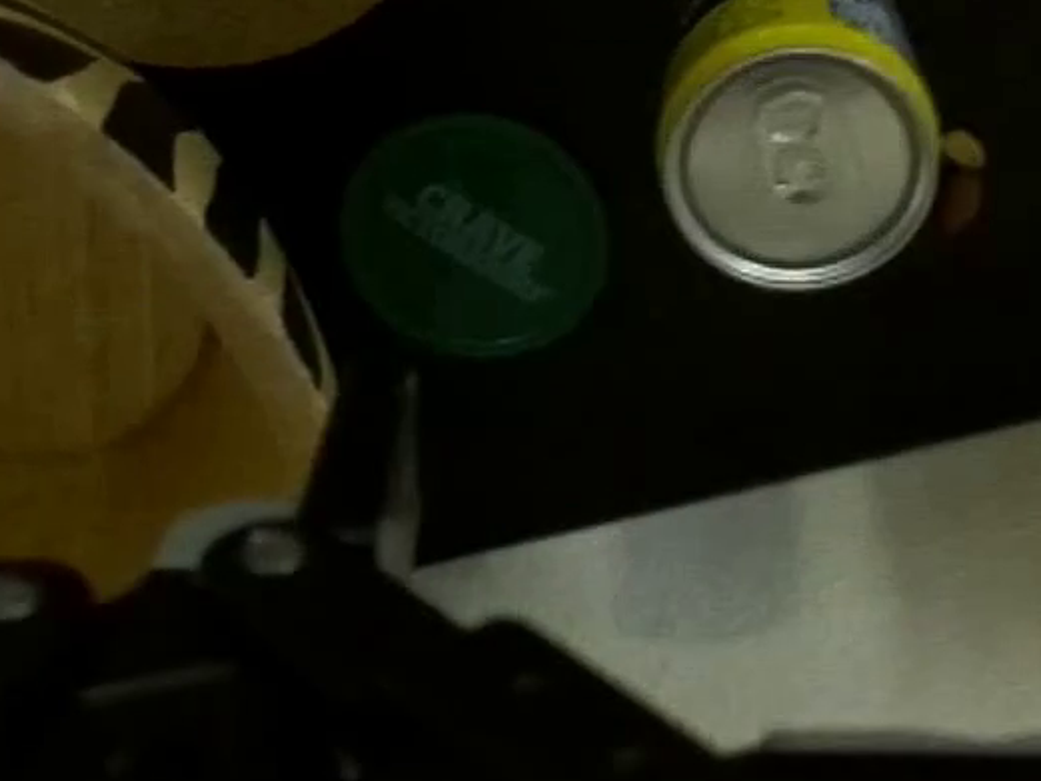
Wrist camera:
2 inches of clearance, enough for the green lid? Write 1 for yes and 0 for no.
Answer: 0
